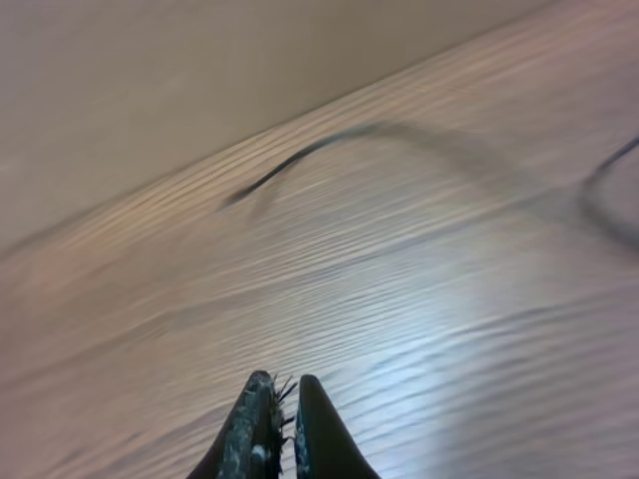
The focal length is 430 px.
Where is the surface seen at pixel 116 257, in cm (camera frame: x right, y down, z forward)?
(-22.5, 2.0, 46.5)

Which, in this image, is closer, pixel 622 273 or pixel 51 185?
pixel 622 273

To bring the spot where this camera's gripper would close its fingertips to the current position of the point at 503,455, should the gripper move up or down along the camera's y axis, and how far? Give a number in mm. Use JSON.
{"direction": "down", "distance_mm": 121}

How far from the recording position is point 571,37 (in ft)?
1.30

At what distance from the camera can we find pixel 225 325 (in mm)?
405

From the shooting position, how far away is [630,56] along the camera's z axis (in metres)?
0.38

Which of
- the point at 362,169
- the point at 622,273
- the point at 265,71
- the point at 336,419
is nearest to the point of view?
the point at 336,419

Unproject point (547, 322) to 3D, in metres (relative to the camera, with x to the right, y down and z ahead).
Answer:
(0.171, 0.063, 0.334)

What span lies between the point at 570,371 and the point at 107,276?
0.44 metres

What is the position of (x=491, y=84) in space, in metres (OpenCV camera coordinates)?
(0.158, -0.143, 0.404)

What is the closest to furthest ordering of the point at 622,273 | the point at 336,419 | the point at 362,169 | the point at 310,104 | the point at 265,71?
the point at 336,419 < the point at 622,273 < the point at 265,71 < the point at 362,169 < the point at 310,104

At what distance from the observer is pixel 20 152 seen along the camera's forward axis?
0.39 m

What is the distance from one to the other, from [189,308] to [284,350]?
0.357 ft

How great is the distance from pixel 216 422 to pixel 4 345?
0.29 metres

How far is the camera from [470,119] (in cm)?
40.0

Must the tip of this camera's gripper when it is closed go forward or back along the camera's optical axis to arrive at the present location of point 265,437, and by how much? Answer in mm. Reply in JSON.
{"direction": "back", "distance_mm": 30}

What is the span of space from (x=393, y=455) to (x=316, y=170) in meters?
0.26

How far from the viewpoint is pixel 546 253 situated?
349mm

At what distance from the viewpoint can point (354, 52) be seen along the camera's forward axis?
0.40m

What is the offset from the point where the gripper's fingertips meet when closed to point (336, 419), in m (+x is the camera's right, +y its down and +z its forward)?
(0.008, -0.005, -0.024)

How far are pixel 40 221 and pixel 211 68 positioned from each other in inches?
11.55

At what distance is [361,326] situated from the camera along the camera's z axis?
37.0cm

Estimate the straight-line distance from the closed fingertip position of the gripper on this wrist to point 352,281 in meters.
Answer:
0.29

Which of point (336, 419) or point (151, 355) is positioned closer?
point (336, 419)

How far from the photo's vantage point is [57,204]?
47.0 centimetres

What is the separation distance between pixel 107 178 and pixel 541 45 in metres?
0.45

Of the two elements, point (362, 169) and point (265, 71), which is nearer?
point (265, 71)
